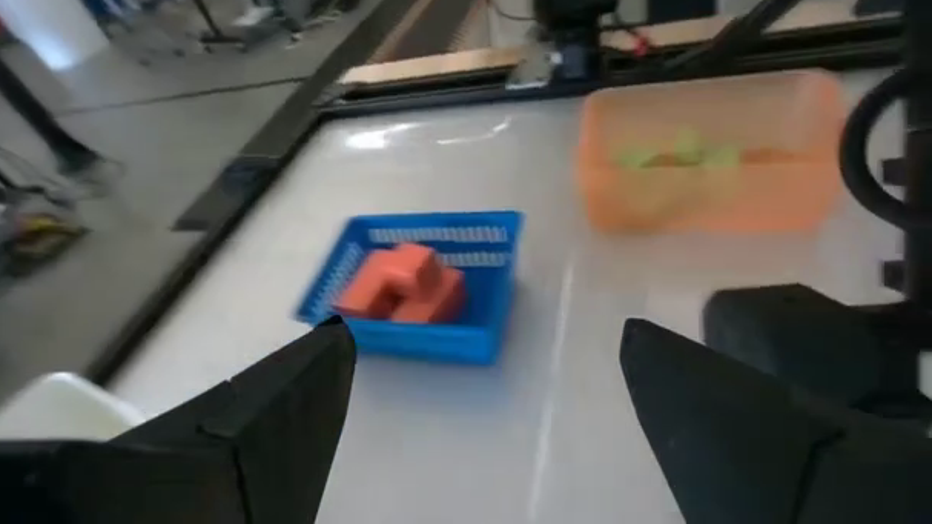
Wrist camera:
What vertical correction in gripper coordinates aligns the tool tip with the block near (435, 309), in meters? Down by 0.108 meters.
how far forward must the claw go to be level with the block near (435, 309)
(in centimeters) About 23.2 centimeters.
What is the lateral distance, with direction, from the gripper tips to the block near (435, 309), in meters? Left by 0.018 meters.
